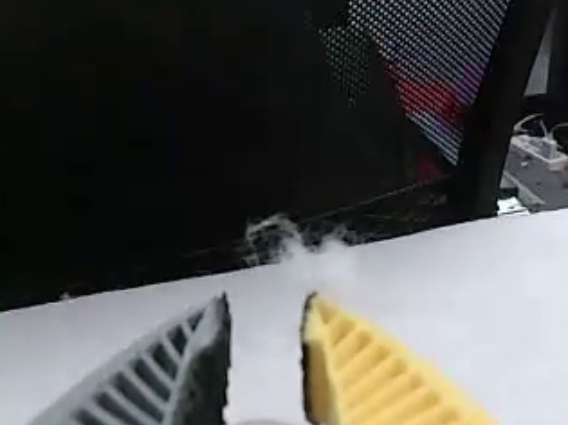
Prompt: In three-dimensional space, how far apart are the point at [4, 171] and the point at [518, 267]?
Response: 316 millimetres

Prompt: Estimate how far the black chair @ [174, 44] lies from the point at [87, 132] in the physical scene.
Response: 83 millimetres

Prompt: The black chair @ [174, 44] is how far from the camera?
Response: 460 millimetres

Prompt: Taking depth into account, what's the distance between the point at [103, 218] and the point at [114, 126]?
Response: 74 millimetres

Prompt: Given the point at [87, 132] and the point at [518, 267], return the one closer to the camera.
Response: The point at [518, 267]

